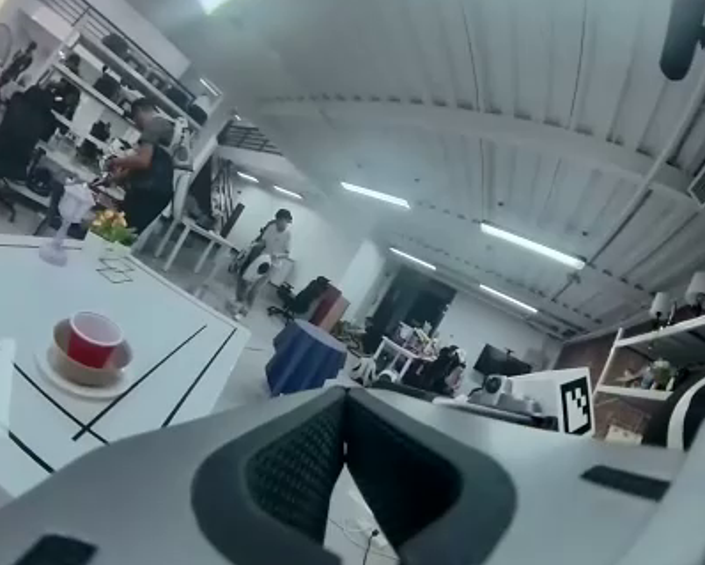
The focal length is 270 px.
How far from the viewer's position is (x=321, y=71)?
2.308 meters

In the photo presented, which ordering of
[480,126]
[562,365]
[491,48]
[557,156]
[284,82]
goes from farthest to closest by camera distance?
[562,365]
[284,82]
[480,126]
[557,156]
[491,48]

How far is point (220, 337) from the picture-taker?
0.705 m

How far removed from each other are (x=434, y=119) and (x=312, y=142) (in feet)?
7.554

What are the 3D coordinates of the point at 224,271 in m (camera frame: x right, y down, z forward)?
(-2.155, -0.158, 4.223)

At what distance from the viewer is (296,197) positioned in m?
4.850

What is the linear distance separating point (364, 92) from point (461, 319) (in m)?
4.380

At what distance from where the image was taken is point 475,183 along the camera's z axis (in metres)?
2.829

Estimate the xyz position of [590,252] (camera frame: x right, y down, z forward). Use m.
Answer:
(2.904, -0.311, 2.657)

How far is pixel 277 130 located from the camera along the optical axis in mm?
3848

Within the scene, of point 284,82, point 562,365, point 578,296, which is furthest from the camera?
point 562,365

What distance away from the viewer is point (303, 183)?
459.7cm

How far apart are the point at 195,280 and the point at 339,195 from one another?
9.632 ft

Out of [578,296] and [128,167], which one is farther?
[578,296]

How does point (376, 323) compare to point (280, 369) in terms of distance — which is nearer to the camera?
point (280, 369)

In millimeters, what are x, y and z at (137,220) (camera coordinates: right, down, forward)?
(-1633, -447, 1657)

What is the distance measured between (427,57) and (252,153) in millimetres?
3659

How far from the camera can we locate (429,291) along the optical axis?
5302 millimetres

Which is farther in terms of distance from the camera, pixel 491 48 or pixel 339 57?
pixel 339 57

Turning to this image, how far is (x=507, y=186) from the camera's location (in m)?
2.566

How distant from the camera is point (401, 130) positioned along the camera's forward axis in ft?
8.575

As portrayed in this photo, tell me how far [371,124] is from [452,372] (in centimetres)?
408.4

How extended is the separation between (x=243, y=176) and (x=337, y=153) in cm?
198.0
